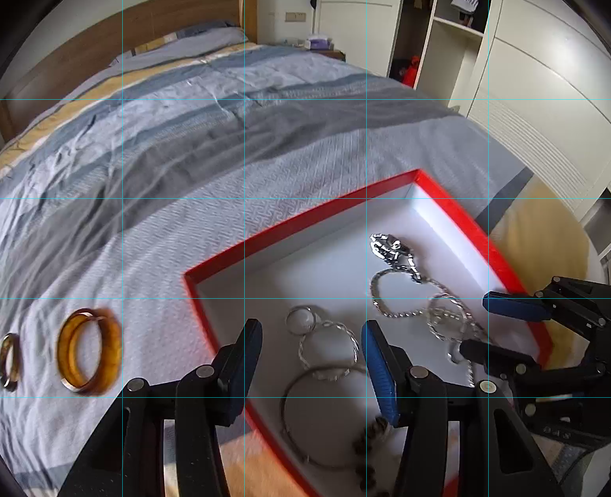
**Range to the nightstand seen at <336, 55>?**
49.1in

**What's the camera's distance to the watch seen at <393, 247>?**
6.9in

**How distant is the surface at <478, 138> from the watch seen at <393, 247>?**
14.8in

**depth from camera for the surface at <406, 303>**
6.5in

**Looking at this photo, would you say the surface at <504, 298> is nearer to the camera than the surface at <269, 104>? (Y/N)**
Y

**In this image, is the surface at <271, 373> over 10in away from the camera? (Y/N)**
N

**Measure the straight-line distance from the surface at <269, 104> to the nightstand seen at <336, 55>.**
55.9in

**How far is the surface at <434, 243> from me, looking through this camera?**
7.7in

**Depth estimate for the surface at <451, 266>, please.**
7.2in

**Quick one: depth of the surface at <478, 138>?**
13.4in

